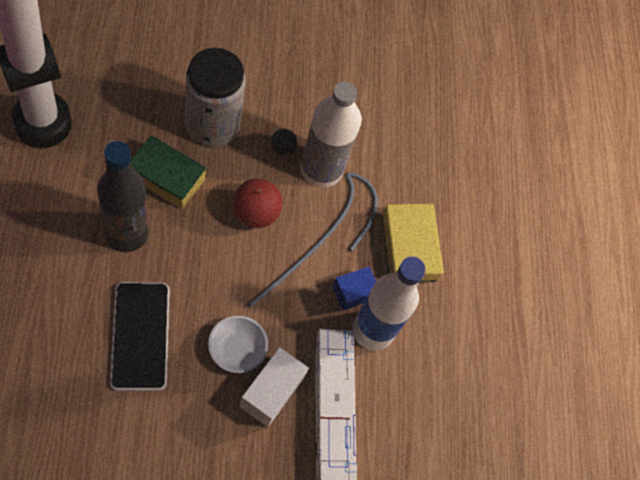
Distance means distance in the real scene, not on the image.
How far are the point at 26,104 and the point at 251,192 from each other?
0.324 m

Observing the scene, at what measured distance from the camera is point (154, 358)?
1.200 m

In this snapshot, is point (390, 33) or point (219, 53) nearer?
point (219, 53)

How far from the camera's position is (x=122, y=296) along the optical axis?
1.227 m

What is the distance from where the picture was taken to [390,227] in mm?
1297

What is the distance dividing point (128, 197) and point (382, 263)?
0.385 metres

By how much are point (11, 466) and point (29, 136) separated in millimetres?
450

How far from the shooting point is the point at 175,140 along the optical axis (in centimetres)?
134.2

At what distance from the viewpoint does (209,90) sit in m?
1.216

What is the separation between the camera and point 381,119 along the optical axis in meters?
1.409

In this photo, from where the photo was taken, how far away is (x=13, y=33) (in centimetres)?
104.5

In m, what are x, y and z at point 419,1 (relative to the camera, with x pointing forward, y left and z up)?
(1.512, -0.165, 0.395)

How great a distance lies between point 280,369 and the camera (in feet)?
3.848

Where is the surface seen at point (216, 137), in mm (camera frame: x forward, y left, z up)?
(1316, 149, 148)

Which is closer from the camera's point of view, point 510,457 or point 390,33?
point 510,457

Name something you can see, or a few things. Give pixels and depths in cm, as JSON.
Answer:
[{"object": "sponge", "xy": [168, 171], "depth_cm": 128.1}, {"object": "bottle", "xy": [389, 305], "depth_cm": 111.8}]

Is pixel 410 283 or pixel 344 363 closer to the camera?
pixel 410 283

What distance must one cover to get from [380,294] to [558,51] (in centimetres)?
63.1
